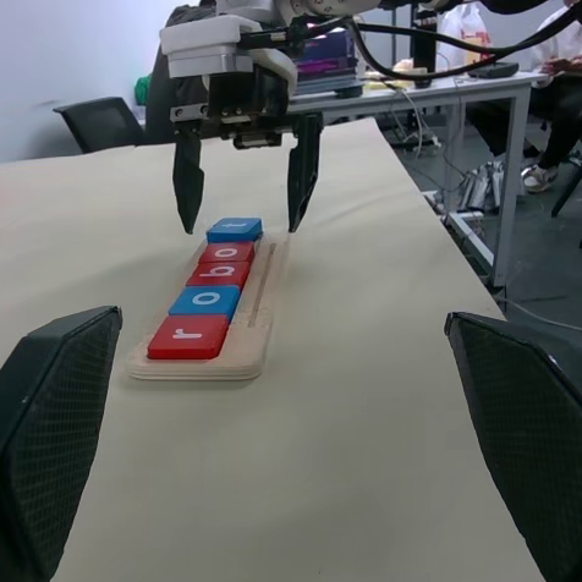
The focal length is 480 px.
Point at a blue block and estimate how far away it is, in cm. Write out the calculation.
Location: (232, 229)
Endpoints: (208, 231), (261, 228)
Apparent size = √((261 - 208)² + (231 - 228)²) = 53 px
Actual size ≈ 4.0 cm
Distance = focal length × actual size / apparent size = 480 × 4.0 / 53 = 36.2 cm
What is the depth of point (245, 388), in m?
0.211
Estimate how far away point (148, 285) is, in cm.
33.0
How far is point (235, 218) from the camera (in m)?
0.379
